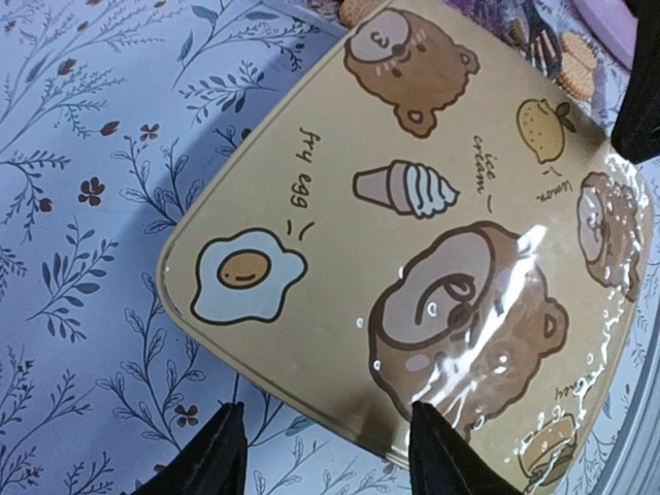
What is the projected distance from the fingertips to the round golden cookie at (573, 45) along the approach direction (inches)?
9.6 in.
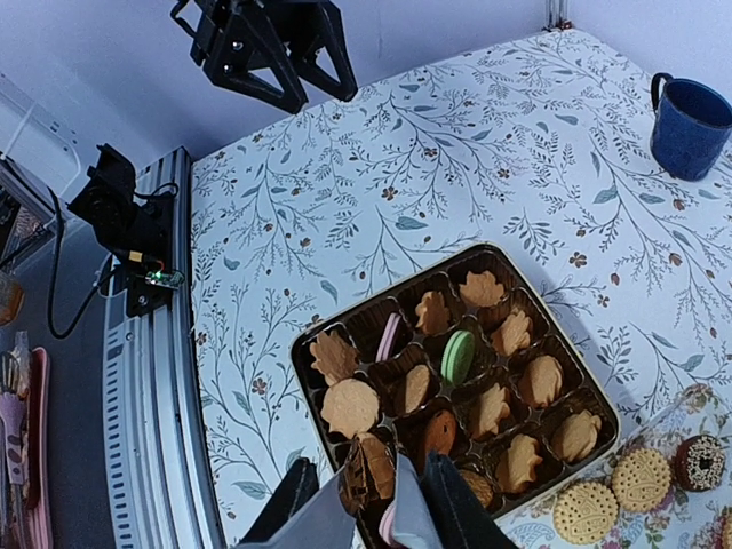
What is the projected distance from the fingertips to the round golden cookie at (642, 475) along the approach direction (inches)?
2.4 in.
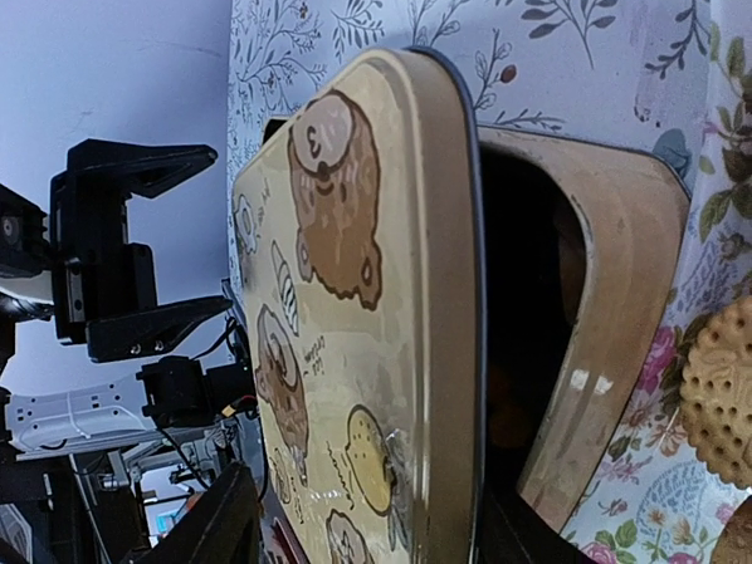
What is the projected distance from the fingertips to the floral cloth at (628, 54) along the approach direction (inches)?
1.7 in.
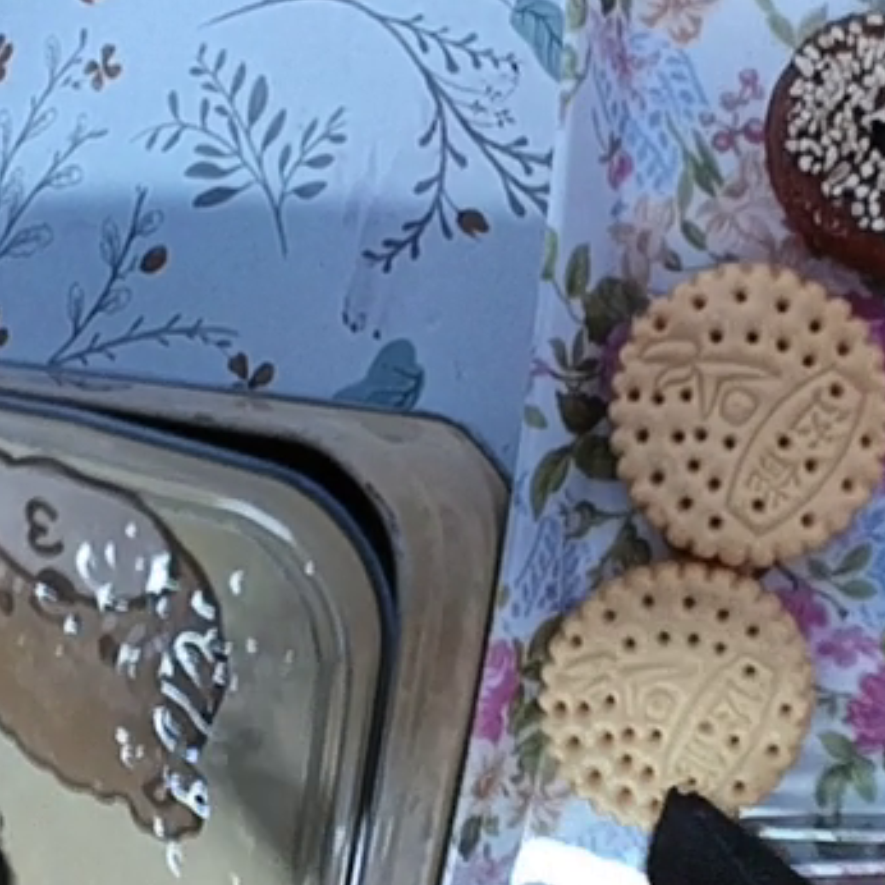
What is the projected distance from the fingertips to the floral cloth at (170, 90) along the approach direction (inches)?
5.7 in.
